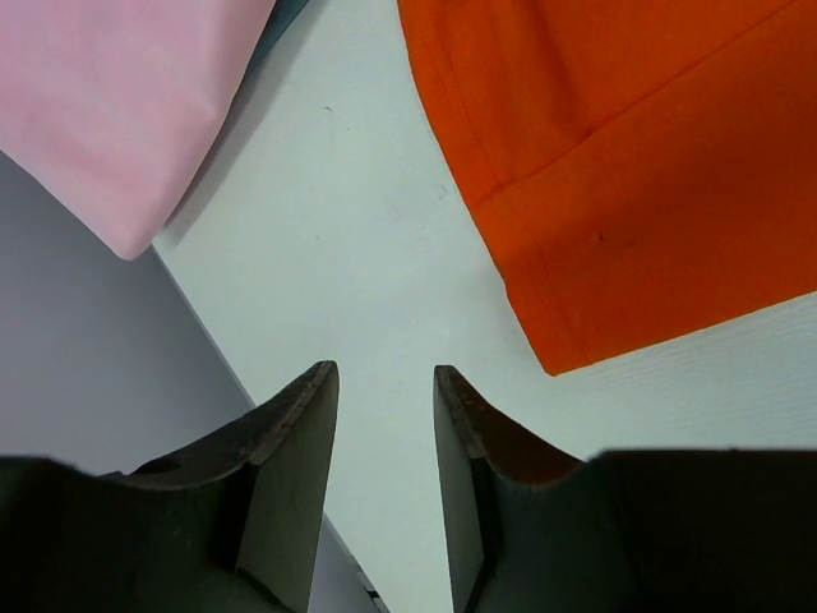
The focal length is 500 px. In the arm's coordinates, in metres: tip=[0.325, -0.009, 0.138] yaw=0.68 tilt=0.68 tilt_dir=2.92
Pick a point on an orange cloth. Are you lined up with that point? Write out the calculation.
Orange cloth: pixel (628, 141)
Where the gripper would land if lowered straight down: (497, 274)
Gap right in the image ≈ 0.051 m
Gap up in the image ≈ 0.063 m
Image right, in the arm's axes = (cos(yaw), sin(yaw)) = (cos(0.68), sin(0.68)) = (0.778, 0.629)
Image up, in the arm's axes = (-sin(yaw), cos(yaw)) = (-0.629, 0.778)
Move = gap right * image right + gap up * image up = 0.051 * (0.778, 0.629) + 0.063 * (-0.629, 0.778) = (0.000, 0.081) m
New position = tip + move = (0.325, -0.009) + (0.000, 0.081) = (0.325, 0.072) m
Length of the move = sqrt(0.000^2 + 0.081^2) = 0.081 m
Lined up (within 0.02 m)? 0.081 >= 0.02, so no
